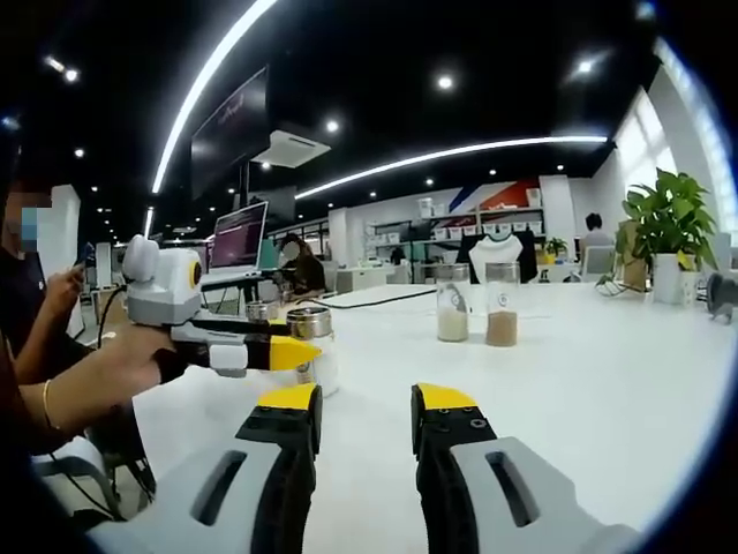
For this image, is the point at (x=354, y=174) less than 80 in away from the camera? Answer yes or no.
No

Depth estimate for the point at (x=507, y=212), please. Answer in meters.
About 4.312 m

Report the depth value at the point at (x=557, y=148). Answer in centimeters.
About 309.1 cm

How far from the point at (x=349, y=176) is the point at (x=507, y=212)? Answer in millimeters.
About 3300 mm

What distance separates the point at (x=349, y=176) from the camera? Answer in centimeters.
About 438.1 cm

